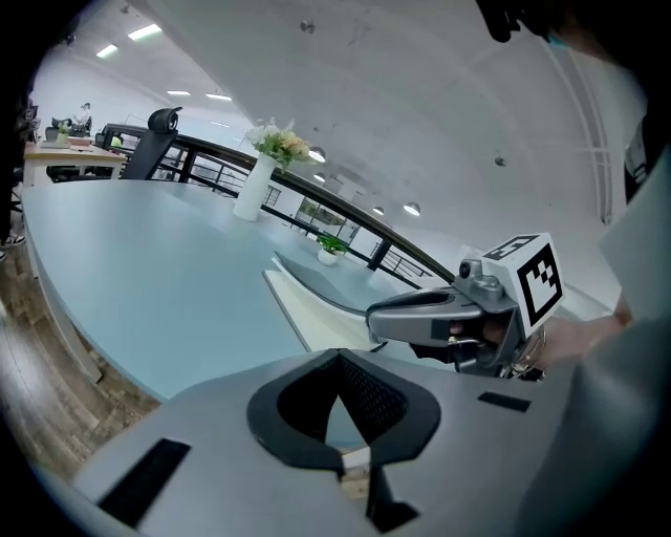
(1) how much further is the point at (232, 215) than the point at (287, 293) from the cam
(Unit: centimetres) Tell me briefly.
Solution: It's 22.6 centimeters farther away.
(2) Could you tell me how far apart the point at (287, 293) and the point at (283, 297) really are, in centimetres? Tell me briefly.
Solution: It's about 1.6 centimeters.
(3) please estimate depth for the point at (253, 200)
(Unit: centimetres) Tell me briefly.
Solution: Close to 50.0 centimeters.
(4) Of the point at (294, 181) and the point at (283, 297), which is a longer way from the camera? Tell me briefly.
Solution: It would be the point at (294, 181).
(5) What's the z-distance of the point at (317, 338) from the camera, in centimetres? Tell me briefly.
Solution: Maybe 19.3 centimeters.
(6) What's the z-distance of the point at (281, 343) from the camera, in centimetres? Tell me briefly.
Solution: Its depth is about 16.3 centimeters.
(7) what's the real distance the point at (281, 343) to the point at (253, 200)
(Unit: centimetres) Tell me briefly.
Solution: Roughly 52.3 centimeters.
